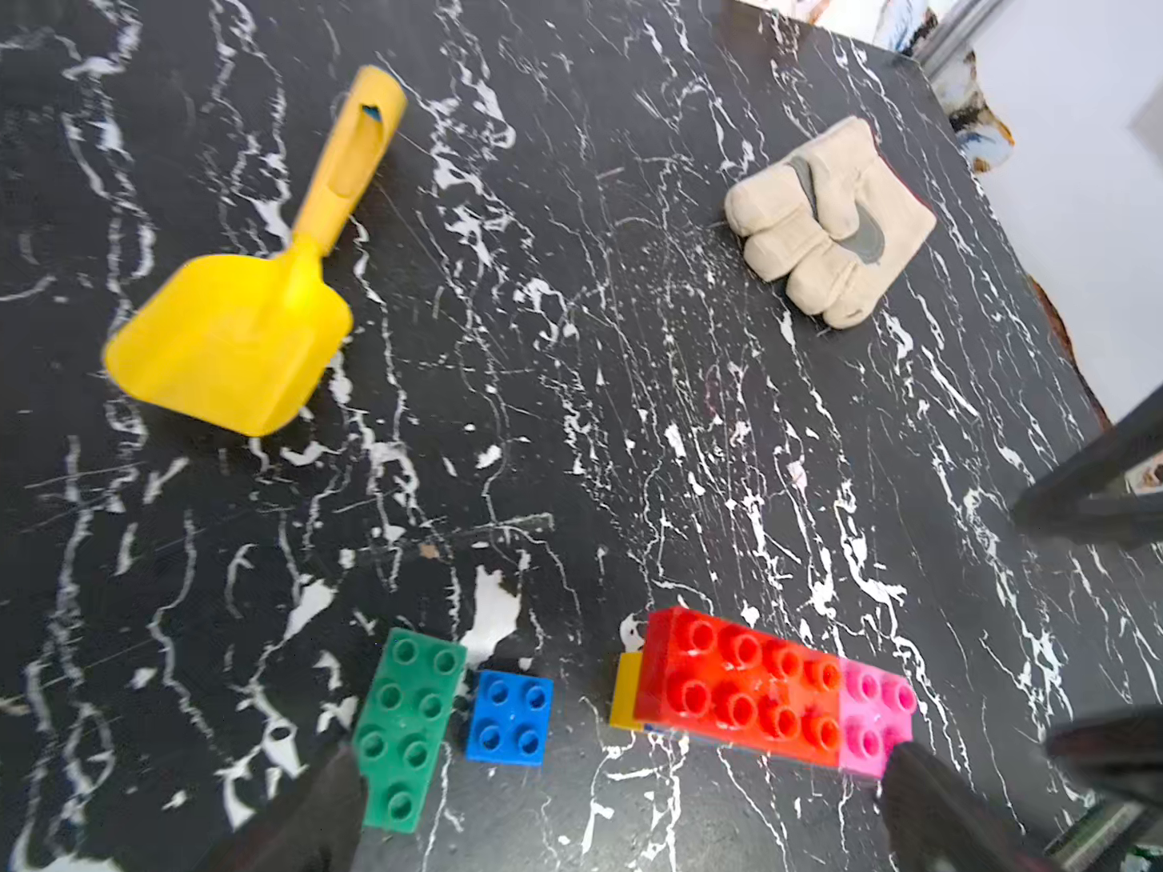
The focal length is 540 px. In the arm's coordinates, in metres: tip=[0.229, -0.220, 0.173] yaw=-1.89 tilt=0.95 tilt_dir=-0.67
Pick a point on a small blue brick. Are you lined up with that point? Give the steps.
Small blue brick: pixel (508, 731)
Where the gripper would land if lowered vertically: (476, 741)
Offset right in the picture ≈ 0.013 m
Offset up in the picture ≈ 0.003 m
Picture right, in the arm's axes = (cos(yaw), sin(yaw)) = (cos(-1.89), sin(-1.89)) = (-0.314, -0.949)
Picture up, in the arm's axes = (-sin(yaw), cos(yaw)) = (0.949, -0.314)
Move = offset right × picture right + offset up × picture up = 0.013 × (-0.314, -0.949) + 0.003 × (0.949, -0.314) = (-0.001, -0.013) m
New position = tip + move = (0.229, -0.220) + (-0.001, -0.013) = (0.228, -0.233) m
Length of the move = √((-0.001)² + (-0.013)²) = 0.013 m
Lined up (within 0.02 m)? 0.013 < 0.02, so yes
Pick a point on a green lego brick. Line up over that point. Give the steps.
Green lego brick: pixel (401, 728)
Where the gripper would land if lowered vertically: (476, 741)
Offset right in the picture ≈ -0.028 m
Offset up in the picture ≈ 0.004 m
Picture right, in the arm's axes = (cos(yaw), sin(yaw)) = (cos(-1.89), sin(-1.89)) = (-0.314, -0.949)
Picture up, in the arm's axes = (-sin(yaw), cos(yaw)) = (0.949, -0.314)
Move = offset right × picture right + offset up × picture up = -0.028 × (-0.314, -0.949) + 0.004 × (0.949, -0.314) = (0.013, 0.025) m
New position = tip + move = (0.229, -0.220) + (0.013, 0.025) = (0.242, -0.195) m
Length of the move = √(0.013² + 0.025²) = 0.028 m
Already lined up (within 0.02 m)? 0.028 ≥ 0.02, so no
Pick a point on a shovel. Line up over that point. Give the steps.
Shovel: pixel (225, 348)
Where the gripper would land if lowered vertically: (476, 741)
Offset right in the picture ≈ -0.119 m
Offset up in the picture ≈ 0.145 m
Picture right, in the arm's axes = (cos(yaw), sin(yaw)) = (cos(-1.89), sin(-1.89)) = (-0.314, -0.949)
Picture up, in the arm's axes = (-sin(yaw), cos(yaw)) = (0.949, -0.314)
Move = offset right × picture right + offset up × picture up = -0.119 × (-0.314, -0.949) + 0.145 × (0.949, -0.314) = (0.175, 0.067) m
New position = tip + move = (0.229, -0.220) + (0.175, 0.067) = (0.404, -0.153) m
Length of the move = √(0.175² + 0.067²) = 0.187 m
Already lined up (within 0.02 m)? 0.187 ≥ 0.02, so no
